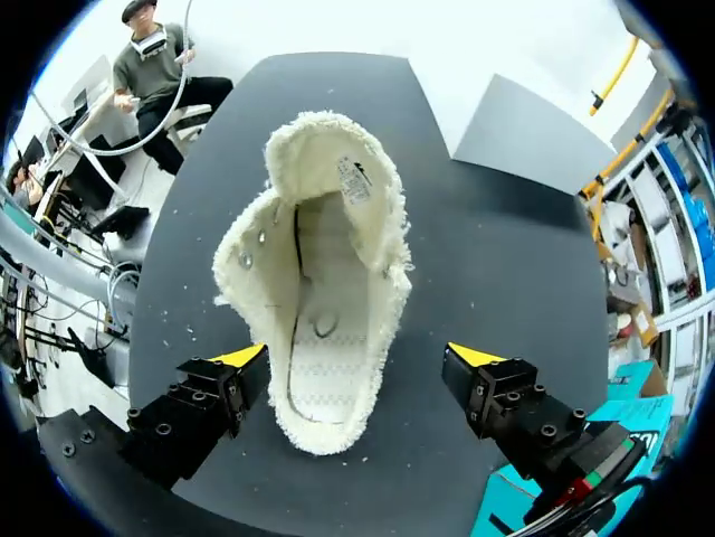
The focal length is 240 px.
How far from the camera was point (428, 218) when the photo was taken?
23.8 centimetres

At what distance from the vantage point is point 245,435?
0.15m

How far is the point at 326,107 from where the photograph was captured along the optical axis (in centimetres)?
29.7

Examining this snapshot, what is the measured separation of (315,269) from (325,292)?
0.02 m

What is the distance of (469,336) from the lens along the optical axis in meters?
0.20

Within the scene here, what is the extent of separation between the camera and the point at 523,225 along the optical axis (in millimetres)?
249

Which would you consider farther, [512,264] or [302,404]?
[512,264]

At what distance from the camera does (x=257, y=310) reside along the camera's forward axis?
12.4 cm

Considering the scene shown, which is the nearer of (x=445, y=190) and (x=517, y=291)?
(x=517, y=291)

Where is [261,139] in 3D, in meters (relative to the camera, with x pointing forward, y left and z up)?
(0.266, 0.128, 0.168)

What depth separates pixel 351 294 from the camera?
0.646 ft

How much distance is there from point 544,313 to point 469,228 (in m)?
0.14

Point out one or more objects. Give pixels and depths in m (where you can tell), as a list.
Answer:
- shoe (318,270): 0.202 m
- tongue (336,157)

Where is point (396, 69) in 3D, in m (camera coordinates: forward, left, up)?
(0.373, -0.082, 0.417)

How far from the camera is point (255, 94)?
1.024 ft

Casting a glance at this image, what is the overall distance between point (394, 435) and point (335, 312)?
12.2 centimetres

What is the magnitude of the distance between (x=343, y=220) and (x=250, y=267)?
0.390 ft

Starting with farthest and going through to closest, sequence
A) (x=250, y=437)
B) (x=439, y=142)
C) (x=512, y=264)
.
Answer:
(x=439, y=142) → (x=512, y=264) → (x=250, y=437)
